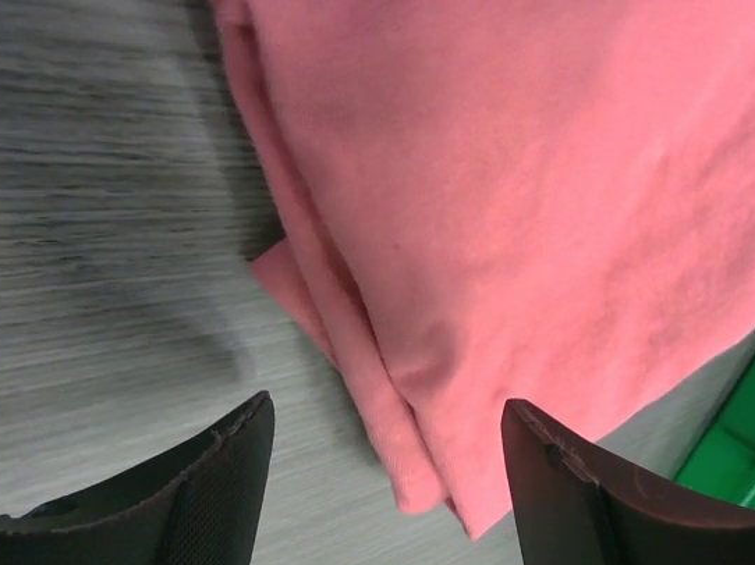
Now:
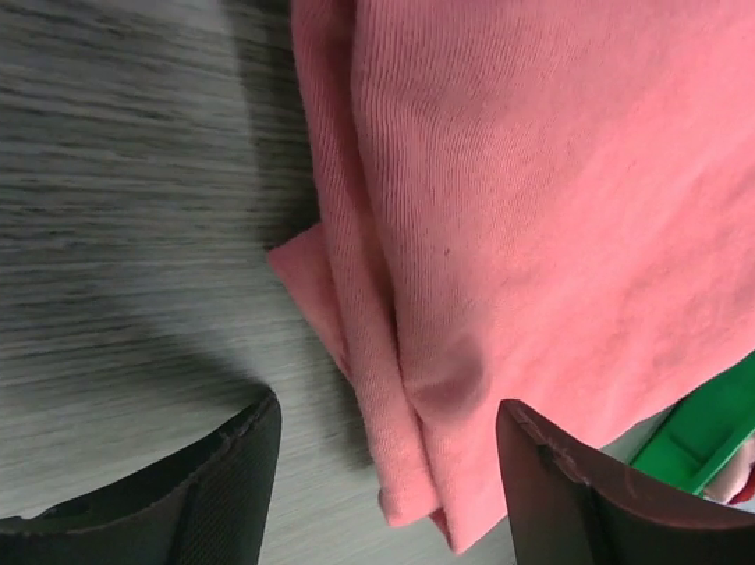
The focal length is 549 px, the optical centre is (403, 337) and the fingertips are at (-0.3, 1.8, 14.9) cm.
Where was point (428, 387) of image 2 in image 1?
[410, 374]
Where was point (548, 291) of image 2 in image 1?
[516, 278]
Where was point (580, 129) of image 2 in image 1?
[504, 126]
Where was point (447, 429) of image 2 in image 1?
[436, 413]
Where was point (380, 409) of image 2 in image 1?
[370, 398]
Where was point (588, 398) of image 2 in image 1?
[585, 381]
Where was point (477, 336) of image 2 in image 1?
[448, 323]
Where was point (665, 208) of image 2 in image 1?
[631, 192]
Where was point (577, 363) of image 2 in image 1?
[567, 347]
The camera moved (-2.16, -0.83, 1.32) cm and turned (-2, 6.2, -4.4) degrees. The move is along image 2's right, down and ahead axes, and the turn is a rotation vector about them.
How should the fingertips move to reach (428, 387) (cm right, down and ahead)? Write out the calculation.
Same point in image 1: (410, 374)
Lens distortion: small
Without the rotation = (410, 374) rotated by (2, -6.2, 4.4) degrees = (348, 353)
Parallax in x = 348 − 428 = -80 px
Pixels from centre = 348 − 403 = -55 px
Depth = (focal length × move right − pixels from centre × move ahead) ÷ parallax = (549 × (-2.16) − (-55) × 1.32) ÷ (-80) = (-1185.84 − (-72.6)) ÷ (-80) = -1113.24 ÷ (-80) = 13.9 cm
Right of the camera = (x − centre x) × depth ÷ focal length = (428 − 403) × 13.9 ÷ 549 = 0.6 cm
Down from the camera = (y − centre y) × depth ÷ focal length = (387 − 337) × 13.9 ÷ 549 = 1.3 cm
Offset = (right, down, depth) − fingertips = (0.6, 1.3, 13.9) − (-0.3, 1.8, 14.9) = (0.9, -0.5, -1.0) cm
Between the fingers? maybe
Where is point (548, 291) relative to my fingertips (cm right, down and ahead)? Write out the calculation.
Same point in image 1: (516, 278)
Lens distortion: small
Without the rotation = (516, 278) rotated by (2, -6.2, 4.4) degrees = (460, 266)
Parallax in x = 460 − 548 = -88 px
Pixels from centre = 460 − 403 = 57 px
Depth = (focal length × move right − pixels from centre × move ahead) ÷ parallax = (549 × (-2.16) − 57 × 1.32) ÷ (-88) = (-1185.84 − 75.24) ÷ (-88) = -1261.08 ÷ (-88) = 14.3 cm
Right of the camera = (x − centre x) × depth ÷ focal length = (548 − 403) × 14.3 ÷ 549 = 3.8 cm
Down from the camera = (y − centre y) × depth ÷ focal length = (291 − 337) × 14.3 ÷ 549 = -1.2 cm
Offset = (right, down, depth) − fingertips = (3.8, -1.2, 14.3) − (-0.3, 1.8, 14.9) = (4.1, -3.0, -0.6) cm
Between the fingers? no
